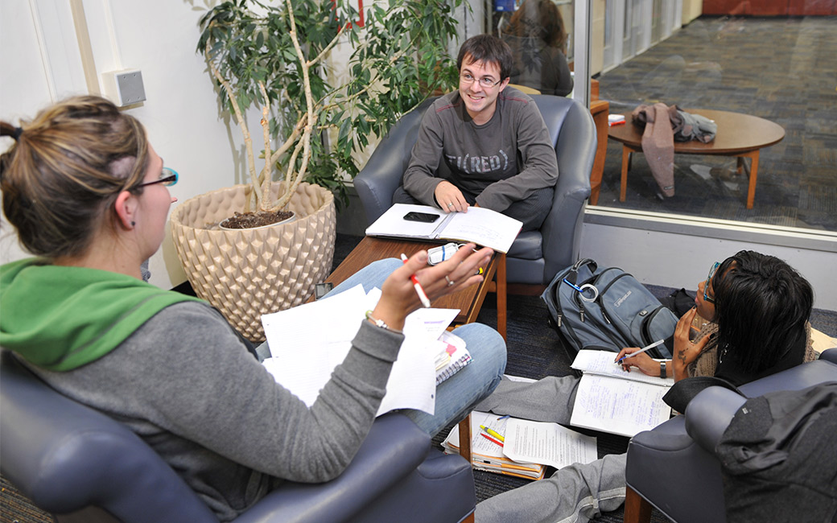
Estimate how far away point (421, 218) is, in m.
2.506
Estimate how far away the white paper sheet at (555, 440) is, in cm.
201.8
